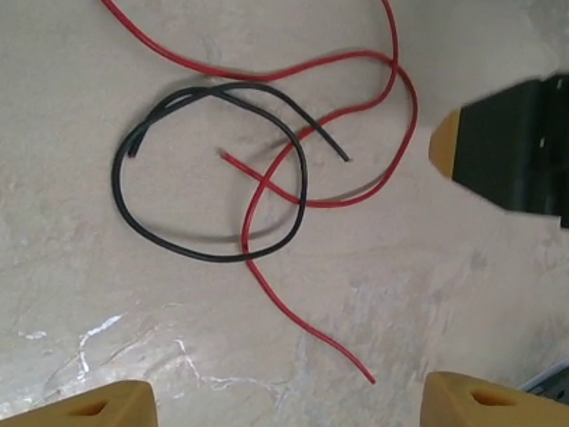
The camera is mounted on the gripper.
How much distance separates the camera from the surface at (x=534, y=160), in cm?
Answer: Somewhere near 23.9 centimeters.
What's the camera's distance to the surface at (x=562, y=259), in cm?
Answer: It's roughly 52.5 centimeters from the lens.
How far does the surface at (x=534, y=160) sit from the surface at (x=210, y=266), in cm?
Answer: About 15.5 centimeters.
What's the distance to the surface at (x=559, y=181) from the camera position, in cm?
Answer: 23.6 centimeters, roughly.
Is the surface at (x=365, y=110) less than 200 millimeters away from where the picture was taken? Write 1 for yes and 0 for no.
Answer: 0
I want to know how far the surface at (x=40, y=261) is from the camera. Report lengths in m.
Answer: 0.213 meters.
